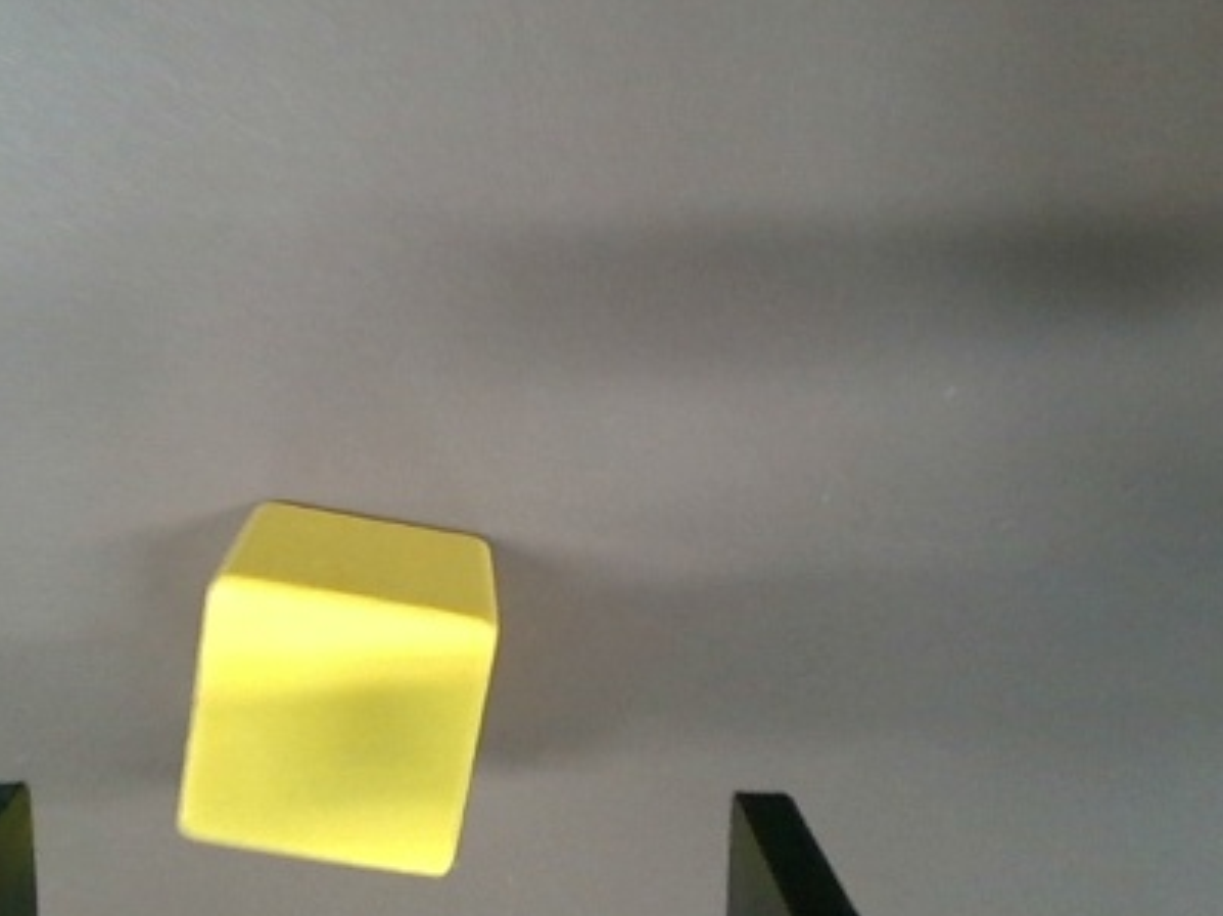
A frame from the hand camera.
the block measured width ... 2 inches
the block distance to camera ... 8 inches
